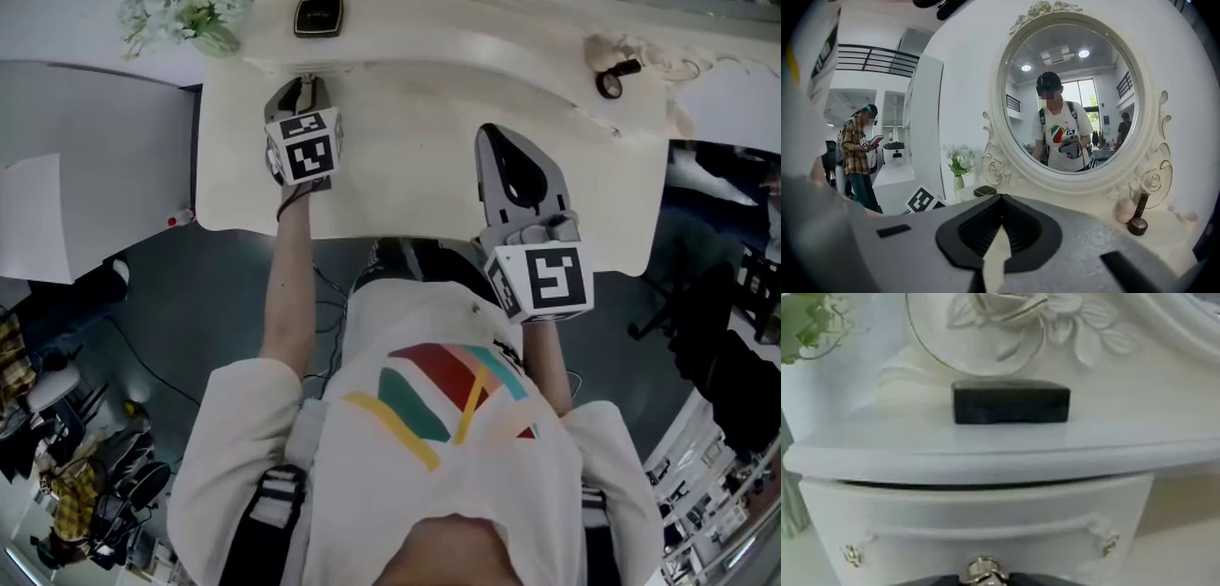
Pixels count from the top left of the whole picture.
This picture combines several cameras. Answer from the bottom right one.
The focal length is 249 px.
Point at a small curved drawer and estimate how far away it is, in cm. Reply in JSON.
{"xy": [977, 518], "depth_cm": 10.3}
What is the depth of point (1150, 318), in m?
0.19
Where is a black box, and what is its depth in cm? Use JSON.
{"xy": [1013, 402], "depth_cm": 12.4}
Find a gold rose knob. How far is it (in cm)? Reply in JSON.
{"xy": [984, 585], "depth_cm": 9.9}
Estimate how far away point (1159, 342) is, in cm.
20.1
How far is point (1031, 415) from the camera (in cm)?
12.7
